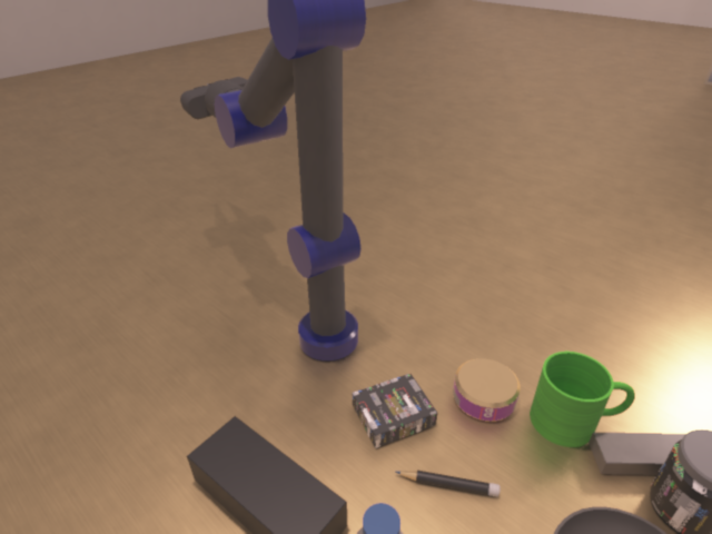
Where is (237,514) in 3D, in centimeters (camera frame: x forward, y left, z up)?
(54.7, 12.8, -26.7)

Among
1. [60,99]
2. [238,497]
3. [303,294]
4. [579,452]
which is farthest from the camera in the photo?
[60,99]

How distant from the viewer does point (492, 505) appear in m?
0.569

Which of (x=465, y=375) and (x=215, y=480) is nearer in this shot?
(x=215, y=480)

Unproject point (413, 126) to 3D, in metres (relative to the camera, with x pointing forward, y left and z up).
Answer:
(1.538, -0.174, 0.427)

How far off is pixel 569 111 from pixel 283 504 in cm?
153.6

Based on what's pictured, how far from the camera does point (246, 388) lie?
0.710 m

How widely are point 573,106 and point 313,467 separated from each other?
152.4 centimetres

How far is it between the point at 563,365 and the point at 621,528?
0.637 feet

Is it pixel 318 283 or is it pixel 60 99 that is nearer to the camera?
pixel 318 283

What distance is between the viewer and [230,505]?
1.796ft

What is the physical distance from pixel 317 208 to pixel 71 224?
72.7 cm

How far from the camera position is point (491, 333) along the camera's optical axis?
79.7cm

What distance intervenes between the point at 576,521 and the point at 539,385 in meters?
0.158

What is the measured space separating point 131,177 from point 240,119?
2.448ft

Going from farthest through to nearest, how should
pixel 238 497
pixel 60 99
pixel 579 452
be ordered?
pixel 60 99, pixel 579 452, pixel 238 497

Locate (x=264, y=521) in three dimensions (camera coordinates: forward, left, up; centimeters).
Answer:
(50.7, 9.2, -25.4)

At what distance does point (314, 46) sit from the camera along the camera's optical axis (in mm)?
497

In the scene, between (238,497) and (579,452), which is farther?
(579,452)

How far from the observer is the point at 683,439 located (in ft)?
1.728

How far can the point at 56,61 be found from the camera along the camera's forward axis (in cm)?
212.3

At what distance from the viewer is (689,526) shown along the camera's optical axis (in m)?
0.527

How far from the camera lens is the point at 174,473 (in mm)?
605
